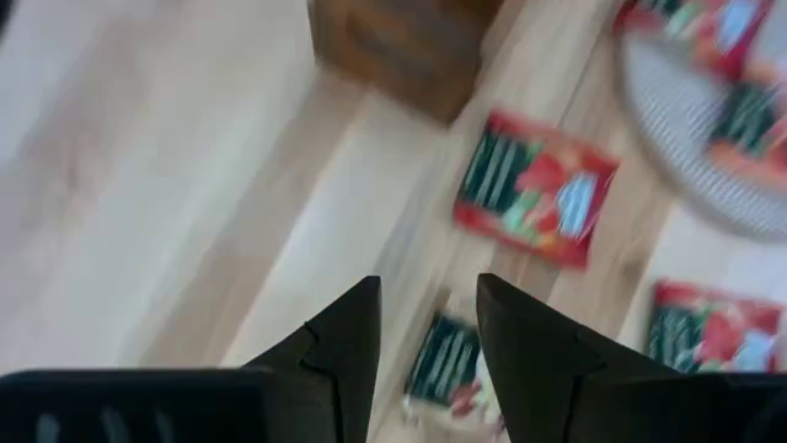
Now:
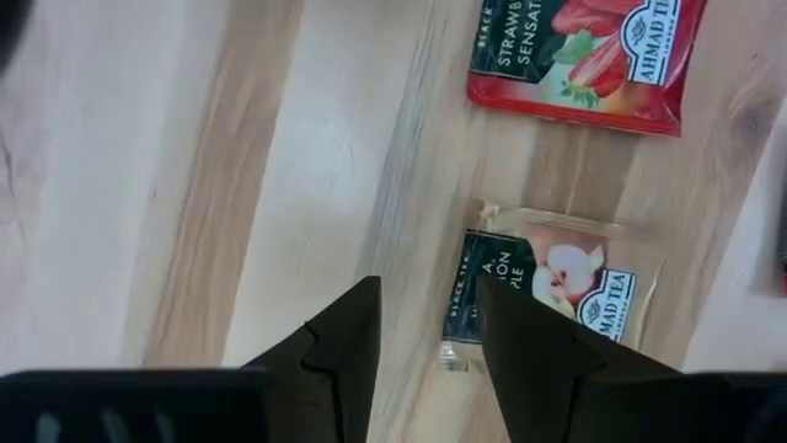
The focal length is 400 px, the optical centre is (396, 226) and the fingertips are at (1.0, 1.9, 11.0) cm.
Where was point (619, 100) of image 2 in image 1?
[551, 240]
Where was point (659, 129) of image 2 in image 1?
[574, 265]
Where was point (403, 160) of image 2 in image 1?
[398, 250]
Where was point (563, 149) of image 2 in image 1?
[511, 265]
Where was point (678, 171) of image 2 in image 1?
[583, 297]
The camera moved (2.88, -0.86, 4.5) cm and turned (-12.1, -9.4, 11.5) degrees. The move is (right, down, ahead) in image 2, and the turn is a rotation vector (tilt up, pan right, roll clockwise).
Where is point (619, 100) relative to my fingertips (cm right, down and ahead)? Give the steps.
Same point in image 1: (551, 240)
Lens distortion: small, but the shift is too small to rely on once the turn is undone
Estimated depth ~ 13.6 cm
Right of the camera ~ 7.7 cm
Down from the camera ~ -4.4 cm
From the fingertips = (right, down, depth) - fingertips = (7.7, -4.4, 13.6) - (1.0, 1.9, 11.0) = (6.7, -6.3, 2.6) cm
Would closing now pinch that exact spot? no
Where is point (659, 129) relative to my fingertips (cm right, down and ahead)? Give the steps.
Same point in image 1: (574, 265)
Lens distortion: small
With the camera's turn undone = (574, 265) rotated by (12.1, 9.4, -11.5) degrees = (658, 133)
Disparity in y = 133 - 129 = 4 px, too small to triangulate
Estimated depth ~ 13.6 cm
Right of the camera ~ 9.1 cm
Down from the camera ~ -3.3 cm
From the fingertips = (right, down, depth) - fingertips = (9.1, -3.3, 13.6) - (1.0, 1.9, 11.0) = (8.1, -5.2, 2.6) cm
Would closing now pinch that exact spot? no
